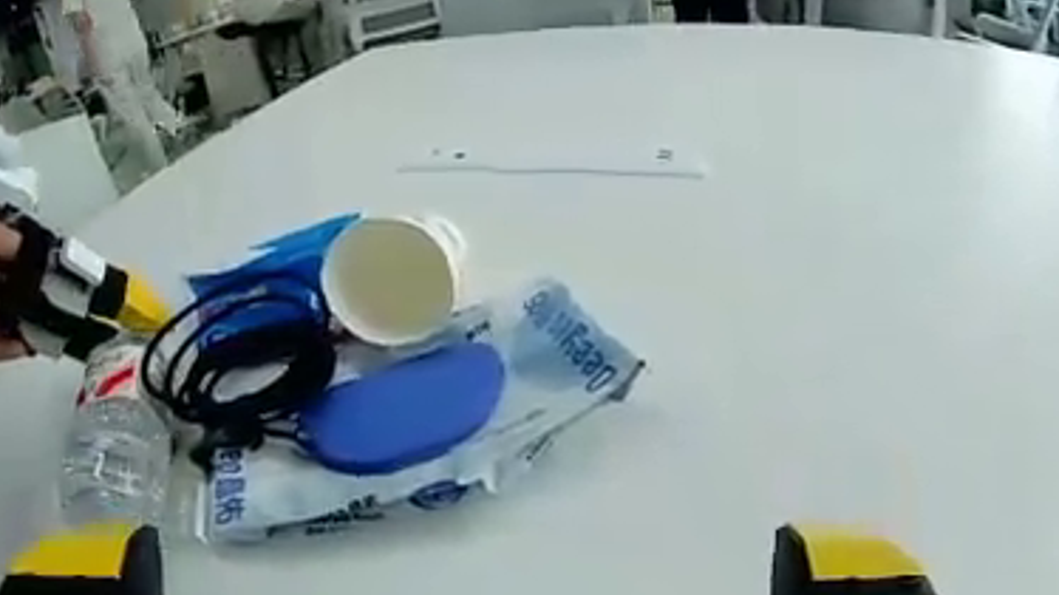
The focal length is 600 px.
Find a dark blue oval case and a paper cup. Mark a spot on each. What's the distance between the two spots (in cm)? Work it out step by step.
Dark blue oval case: pixel (403, 406), depth ≈ 30.7 cm
Paper cup: pixel (392, 276), depth ≈ 33.3 cm
Difference across the image ≈ 6.8 cm
Depth difference = 33.3 - 30.7 = 2.6 cm
Distance = sqrt(difference across the image^2 + depth difference^2) = sqrt(6.8^2 + 2.6^2) = 7.3 cm
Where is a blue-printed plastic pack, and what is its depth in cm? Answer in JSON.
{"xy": [562, 349], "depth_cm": 30.9}
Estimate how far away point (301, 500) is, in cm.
26.9
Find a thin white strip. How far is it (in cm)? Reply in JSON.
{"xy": [559, 160], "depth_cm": 55.6}
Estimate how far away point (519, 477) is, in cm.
26.8
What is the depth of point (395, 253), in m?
0.329
